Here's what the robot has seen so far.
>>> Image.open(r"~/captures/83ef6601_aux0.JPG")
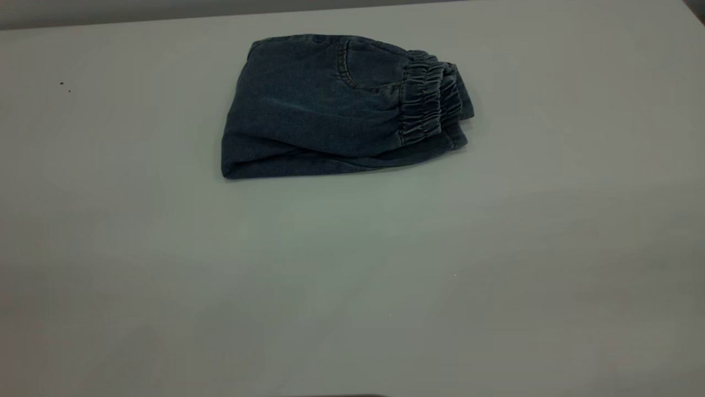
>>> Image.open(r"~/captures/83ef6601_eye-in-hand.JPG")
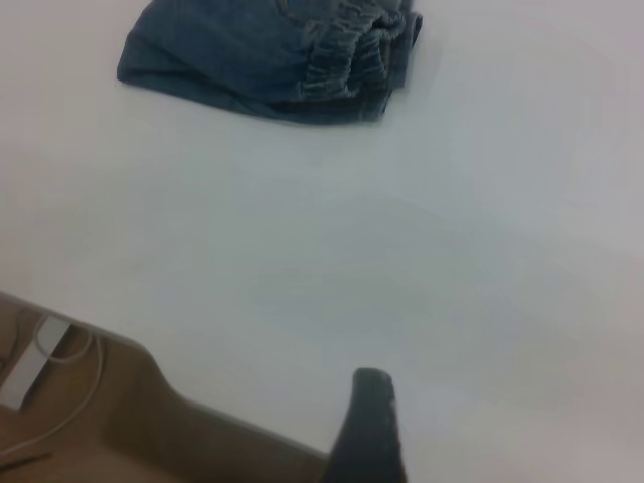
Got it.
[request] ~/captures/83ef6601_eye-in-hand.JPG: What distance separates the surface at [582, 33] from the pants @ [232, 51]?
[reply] roughly 35.4 cm
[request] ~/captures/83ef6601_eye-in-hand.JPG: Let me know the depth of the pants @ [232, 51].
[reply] roughly 61.2 cm
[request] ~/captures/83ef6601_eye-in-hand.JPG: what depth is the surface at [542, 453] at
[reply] roughly 42.4 cm
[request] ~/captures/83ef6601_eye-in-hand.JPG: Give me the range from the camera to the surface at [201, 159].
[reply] roughly 57.1 cm
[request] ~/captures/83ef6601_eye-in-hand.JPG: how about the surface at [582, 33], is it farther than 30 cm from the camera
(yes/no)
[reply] yes
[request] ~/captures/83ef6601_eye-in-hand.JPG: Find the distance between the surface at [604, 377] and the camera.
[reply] roughly 44.9 cm
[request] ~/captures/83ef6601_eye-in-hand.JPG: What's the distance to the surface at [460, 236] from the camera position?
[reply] roughly 51.6 cm
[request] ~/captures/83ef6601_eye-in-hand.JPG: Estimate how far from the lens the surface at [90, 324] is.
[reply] roughly 49.0 cm
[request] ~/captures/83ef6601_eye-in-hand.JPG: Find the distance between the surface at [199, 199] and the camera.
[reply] roughly 54.9 cm
